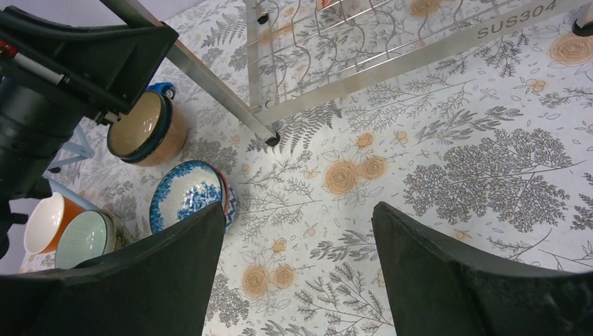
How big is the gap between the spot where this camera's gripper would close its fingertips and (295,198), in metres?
0.25

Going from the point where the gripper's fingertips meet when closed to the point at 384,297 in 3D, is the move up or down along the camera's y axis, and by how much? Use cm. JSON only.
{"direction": "down", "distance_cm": 11.2}

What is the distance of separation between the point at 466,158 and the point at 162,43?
321mm

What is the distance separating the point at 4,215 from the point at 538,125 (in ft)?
1.64

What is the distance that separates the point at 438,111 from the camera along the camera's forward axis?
353 mm

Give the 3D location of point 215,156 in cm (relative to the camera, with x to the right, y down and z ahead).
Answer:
(-13.8, -2.5, 49.6)

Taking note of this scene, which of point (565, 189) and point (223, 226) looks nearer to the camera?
point (223, 226)

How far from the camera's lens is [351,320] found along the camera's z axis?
320 millimetres

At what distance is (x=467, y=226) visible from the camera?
0.30 meters

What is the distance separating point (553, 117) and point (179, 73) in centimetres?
61.8

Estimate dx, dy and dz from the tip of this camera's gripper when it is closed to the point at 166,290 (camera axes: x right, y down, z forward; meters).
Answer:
(-0.037, 0.016, -0.063)

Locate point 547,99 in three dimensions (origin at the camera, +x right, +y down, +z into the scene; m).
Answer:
(0.255, -0.074, 0.306)

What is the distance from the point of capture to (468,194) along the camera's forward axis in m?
0.31

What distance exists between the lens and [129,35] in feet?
0.81

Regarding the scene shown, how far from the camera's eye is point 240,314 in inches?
14.91

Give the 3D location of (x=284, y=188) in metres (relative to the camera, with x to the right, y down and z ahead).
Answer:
(-0.021, 0.023, 0.414)

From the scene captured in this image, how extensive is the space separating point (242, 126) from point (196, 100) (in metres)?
0.14

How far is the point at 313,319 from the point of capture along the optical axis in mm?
337

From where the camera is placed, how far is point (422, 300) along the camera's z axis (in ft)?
0.30

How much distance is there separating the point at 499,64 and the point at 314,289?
333 millimetres

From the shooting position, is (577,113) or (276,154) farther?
(276,154)

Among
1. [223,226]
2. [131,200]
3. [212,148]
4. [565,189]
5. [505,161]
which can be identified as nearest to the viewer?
[223,226]

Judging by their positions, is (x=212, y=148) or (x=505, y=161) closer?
(x=505, y=161)

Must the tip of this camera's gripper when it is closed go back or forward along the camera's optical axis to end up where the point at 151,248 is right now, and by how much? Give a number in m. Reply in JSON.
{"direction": "back", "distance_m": 0.062}

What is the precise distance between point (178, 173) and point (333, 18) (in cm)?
33.9

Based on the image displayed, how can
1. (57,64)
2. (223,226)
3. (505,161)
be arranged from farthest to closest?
(505,161), (57,64), (223,226)

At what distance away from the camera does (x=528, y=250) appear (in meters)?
0.27
